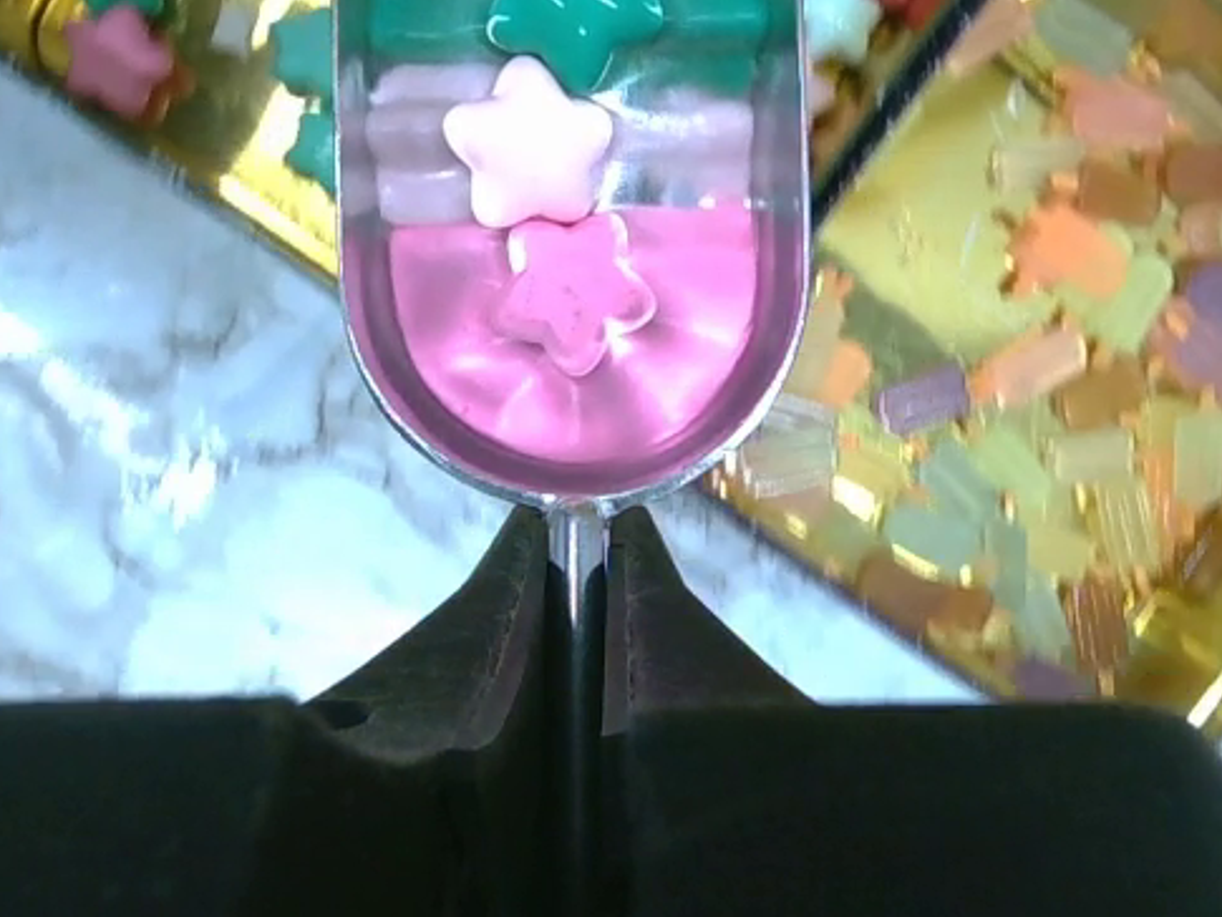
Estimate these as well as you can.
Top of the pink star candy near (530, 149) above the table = 15.0cm
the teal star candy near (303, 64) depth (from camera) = 23.3cm
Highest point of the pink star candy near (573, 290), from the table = 15.1cm
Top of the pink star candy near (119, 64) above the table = 1.8cm
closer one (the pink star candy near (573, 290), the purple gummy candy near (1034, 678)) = The pink star candy
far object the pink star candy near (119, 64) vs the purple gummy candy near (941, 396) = The purple gummy candy
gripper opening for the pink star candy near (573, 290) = 1.7cm
